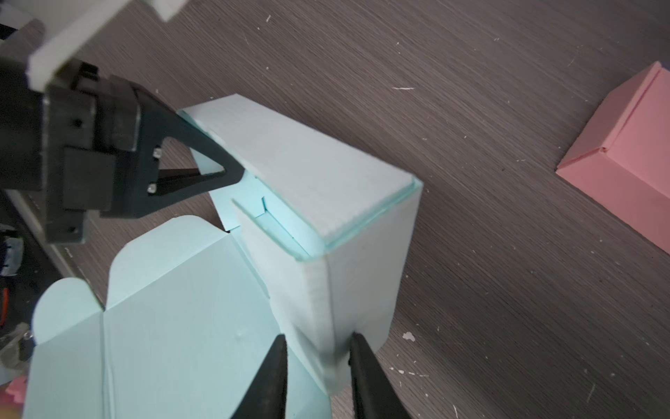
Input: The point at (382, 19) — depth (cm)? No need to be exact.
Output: approximately 28 centimetres
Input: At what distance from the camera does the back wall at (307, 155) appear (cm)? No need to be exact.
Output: approximately 10 centimetres
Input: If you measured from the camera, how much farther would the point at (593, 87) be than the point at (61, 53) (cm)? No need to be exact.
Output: approximately 16 centimetres
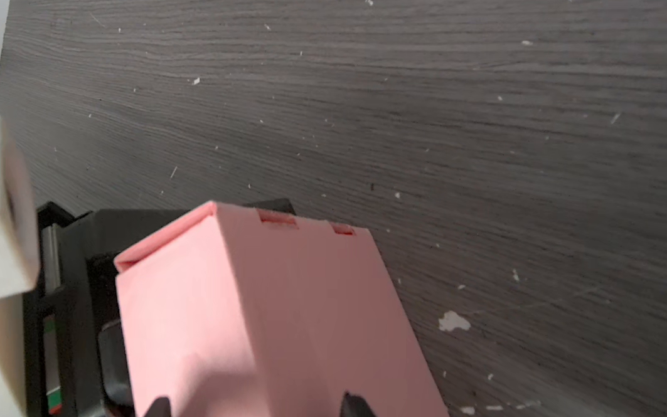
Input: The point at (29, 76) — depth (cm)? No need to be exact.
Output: approximately 42 centimetres
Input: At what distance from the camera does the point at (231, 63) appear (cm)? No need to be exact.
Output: approximately 24 centimetres
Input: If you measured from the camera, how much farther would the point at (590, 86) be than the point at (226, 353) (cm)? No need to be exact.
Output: approximately 6 centimetres
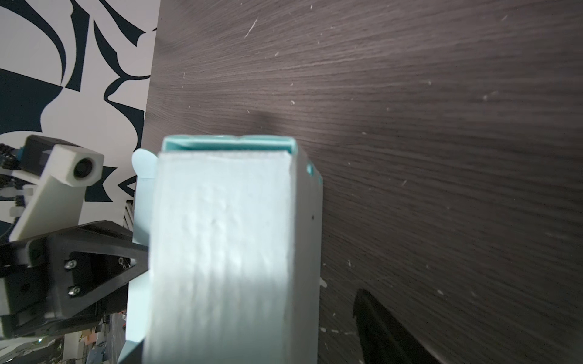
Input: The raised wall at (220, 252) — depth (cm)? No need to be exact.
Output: approximately 6 centimetres
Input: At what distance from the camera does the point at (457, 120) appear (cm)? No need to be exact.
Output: approximately 10 centimetres
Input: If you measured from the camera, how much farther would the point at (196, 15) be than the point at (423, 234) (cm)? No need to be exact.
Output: approximately 24 centimetres
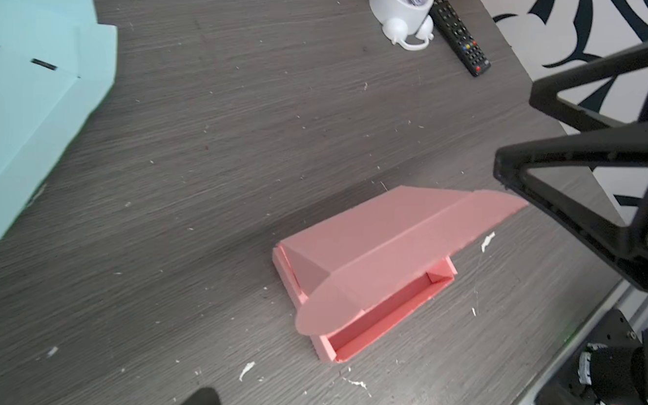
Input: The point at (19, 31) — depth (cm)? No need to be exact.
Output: approximately 35 centimetres
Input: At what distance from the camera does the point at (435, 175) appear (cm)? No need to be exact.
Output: approximately 42 centimetres
